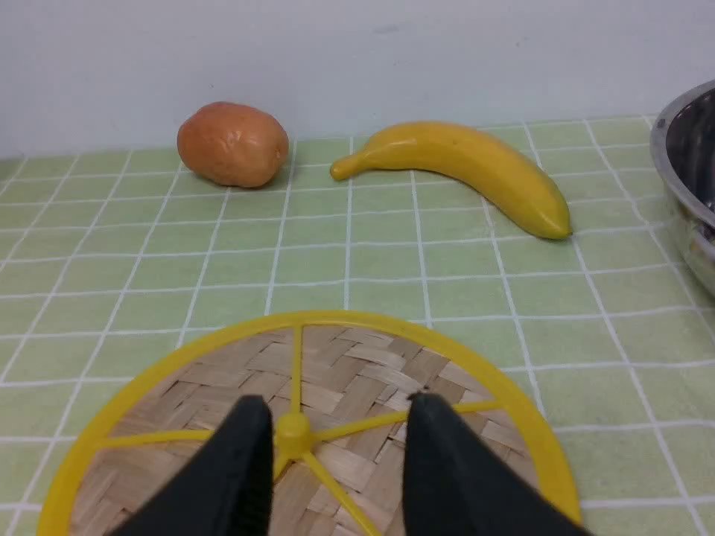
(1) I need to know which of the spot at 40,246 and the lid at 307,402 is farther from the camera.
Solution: the spot at 40,246
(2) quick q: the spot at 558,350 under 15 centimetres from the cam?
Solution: no
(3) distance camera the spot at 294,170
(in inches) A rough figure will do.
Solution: 19 inches
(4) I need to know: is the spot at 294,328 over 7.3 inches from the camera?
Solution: yes
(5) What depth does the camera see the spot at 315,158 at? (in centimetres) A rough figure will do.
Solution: 48 centimetres
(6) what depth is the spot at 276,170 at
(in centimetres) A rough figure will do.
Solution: 44 centimetres
